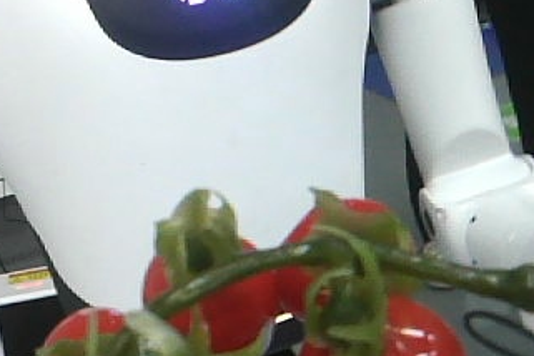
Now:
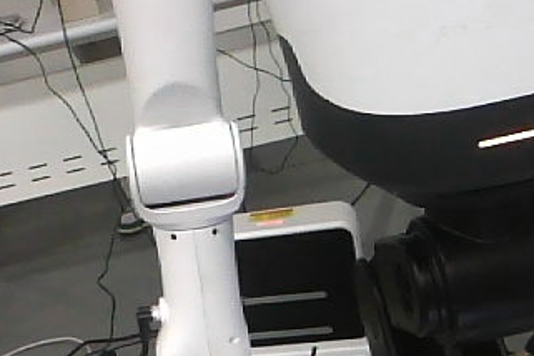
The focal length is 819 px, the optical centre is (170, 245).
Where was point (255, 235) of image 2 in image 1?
[16, 299]
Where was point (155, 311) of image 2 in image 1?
out of view
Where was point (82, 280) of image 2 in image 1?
out of view
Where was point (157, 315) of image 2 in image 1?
out of view
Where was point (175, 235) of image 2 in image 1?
out of view
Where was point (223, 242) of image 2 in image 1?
out of view
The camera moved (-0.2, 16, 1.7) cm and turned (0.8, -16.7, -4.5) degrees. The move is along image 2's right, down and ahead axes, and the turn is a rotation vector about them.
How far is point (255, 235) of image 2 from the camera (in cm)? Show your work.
Match in image 1: (16, 299)
Lens distortion: small
With the camera's turn undone = (16, 299) rotated by (-0.8, 16.7, 4.5) degrees = (252, 307)
Parallax in y = 307 - 235 = 72 px
Pixels from centre = 307 - 245 = 62 px
Depth = (focal length · move down - pixels from centre · move ahead) / parallax = (819 · 16 - 62 · 1.7) / 72 = (13104 - 105.4) / 72 = 12998.6 / 72 = 180.5 cm
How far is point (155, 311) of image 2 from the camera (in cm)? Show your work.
Match in image 1: out of view, so can't triangulate
Depth by eye ≈ 76.4 cm
